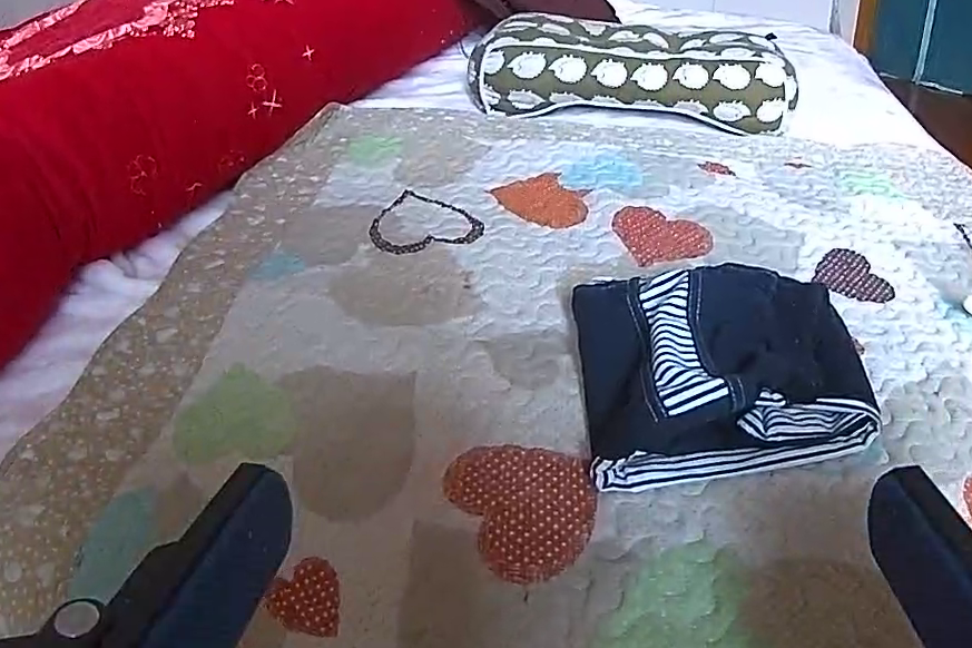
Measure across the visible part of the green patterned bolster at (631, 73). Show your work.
Actual size: about 42.6 cm
Endpoints: (466, 61), (798, 87)
Size in pixels = sqrt((798 - 466)^2 + (87 - 61)^2) = 333 px
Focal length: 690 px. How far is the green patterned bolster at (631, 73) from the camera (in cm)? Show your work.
Depth = focal length * actual size / size in pixels = 690 * 42.6 / 333 = 88.3 cm
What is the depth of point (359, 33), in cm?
79.6
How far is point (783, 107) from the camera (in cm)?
82.0
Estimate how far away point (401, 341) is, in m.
0.47
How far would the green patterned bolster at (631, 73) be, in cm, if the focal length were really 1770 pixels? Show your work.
Depth = focal length * actual size / size in pixels = 1770 * 42.6 / 333 = 226.4 cm
